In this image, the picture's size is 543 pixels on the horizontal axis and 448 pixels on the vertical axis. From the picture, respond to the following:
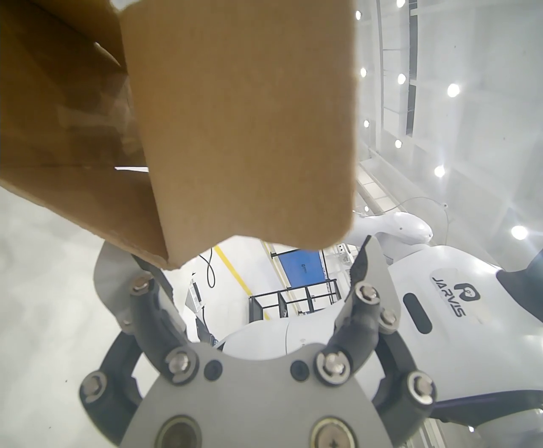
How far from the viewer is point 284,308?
2.677 metres

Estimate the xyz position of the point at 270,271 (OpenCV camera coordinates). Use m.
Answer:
(0.231, 0.898, 4.155)

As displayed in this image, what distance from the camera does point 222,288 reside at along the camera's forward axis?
79.24 inches

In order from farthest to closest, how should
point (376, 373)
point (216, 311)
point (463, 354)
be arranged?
1. point (216, 311)
2. point (376, 373)
3. point (463, 354)

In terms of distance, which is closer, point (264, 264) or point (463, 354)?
point (463, 354)

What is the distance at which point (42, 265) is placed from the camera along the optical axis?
8.49 inches

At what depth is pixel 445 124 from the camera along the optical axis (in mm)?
3376

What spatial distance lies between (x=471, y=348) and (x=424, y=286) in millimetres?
103

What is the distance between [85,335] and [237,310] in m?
2.109

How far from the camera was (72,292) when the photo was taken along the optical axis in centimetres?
24.2

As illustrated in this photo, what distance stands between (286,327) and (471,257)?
1.331 ft

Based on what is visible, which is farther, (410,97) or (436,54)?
(410,97)

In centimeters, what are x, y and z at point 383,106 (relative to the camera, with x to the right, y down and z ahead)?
(296.1, -289.4, 465.8)

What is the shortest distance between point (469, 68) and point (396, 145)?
6.852ft

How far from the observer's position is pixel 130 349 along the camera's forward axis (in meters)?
0.070

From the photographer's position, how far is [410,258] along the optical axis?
39.8 centimetres

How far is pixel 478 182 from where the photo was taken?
312.9 cm

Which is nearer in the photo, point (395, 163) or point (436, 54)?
point (436, 54)

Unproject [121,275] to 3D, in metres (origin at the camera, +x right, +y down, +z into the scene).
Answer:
(-0.053, 0.018, 0.076)

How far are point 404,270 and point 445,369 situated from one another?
0.552 feet

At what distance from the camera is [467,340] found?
0.851 ft

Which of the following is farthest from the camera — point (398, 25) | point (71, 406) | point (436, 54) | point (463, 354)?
point (398, 25)

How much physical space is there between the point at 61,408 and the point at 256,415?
295mm
